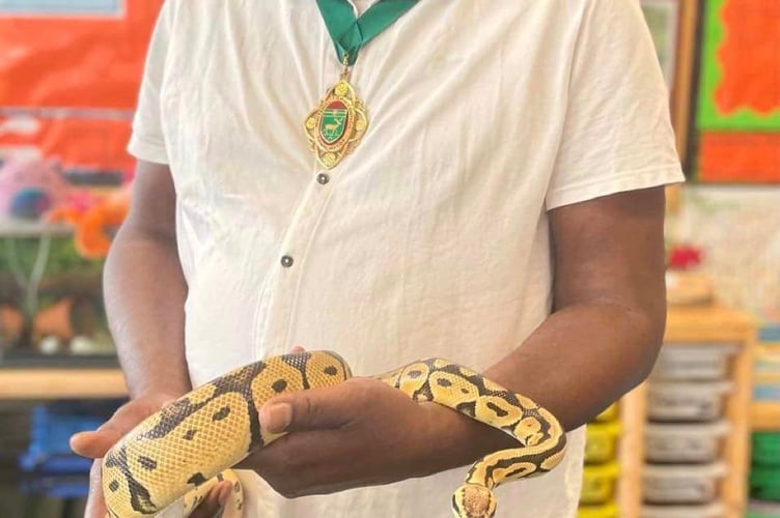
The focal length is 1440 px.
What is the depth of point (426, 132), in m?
2.370
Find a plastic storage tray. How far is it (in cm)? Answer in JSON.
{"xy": [684, 441], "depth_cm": 428.9}
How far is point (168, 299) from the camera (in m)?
2.704
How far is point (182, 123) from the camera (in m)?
2.548
